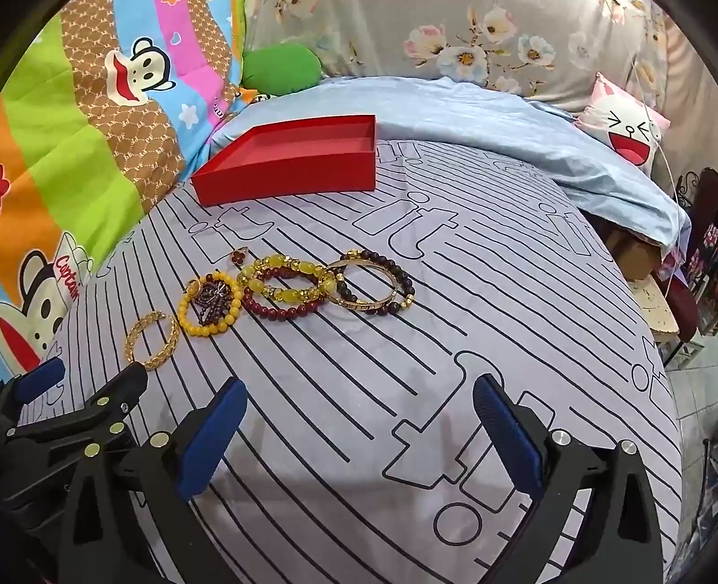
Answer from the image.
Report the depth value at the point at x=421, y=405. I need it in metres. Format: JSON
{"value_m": 0.149}
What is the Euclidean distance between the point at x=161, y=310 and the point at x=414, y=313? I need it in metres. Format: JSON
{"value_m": 0.221}
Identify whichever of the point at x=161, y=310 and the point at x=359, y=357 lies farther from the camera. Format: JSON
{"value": "point at x=161, y=310"}
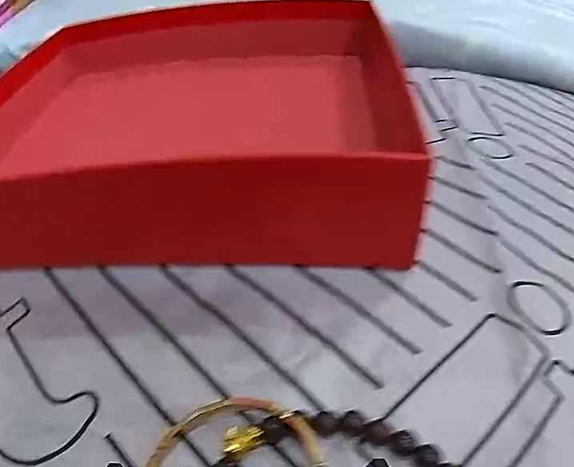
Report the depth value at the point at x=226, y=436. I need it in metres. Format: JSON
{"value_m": 0.136}
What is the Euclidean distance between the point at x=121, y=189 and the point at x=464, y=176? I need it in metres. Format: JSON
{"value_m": 0.161}
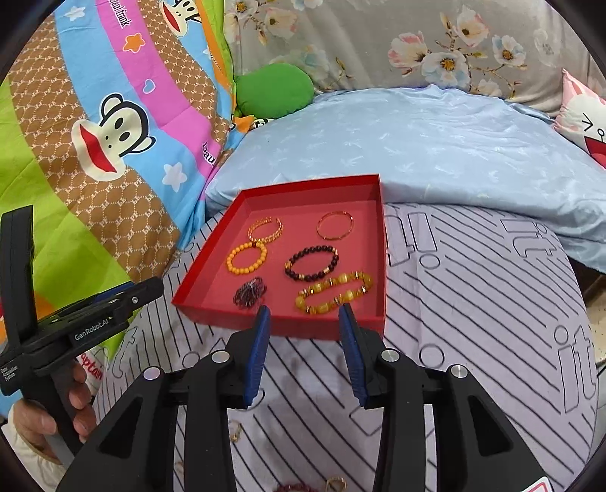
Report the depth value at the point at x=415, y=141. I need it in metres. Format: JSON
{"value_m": 0.417}
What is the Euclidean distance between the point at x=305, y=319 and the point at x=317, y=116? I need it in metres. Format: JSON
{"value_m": 0.717}
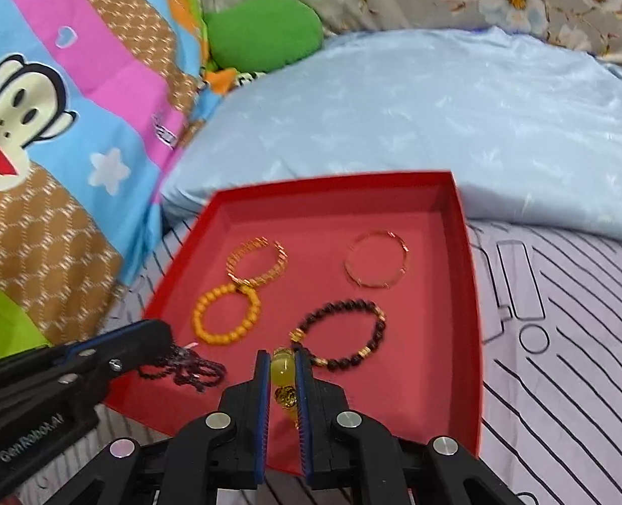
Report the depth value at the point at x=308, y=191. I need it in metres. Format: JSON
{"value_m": 0.298}
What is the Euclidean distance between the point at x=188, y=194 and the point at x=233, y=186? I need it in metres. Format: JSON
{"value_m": 0.078}
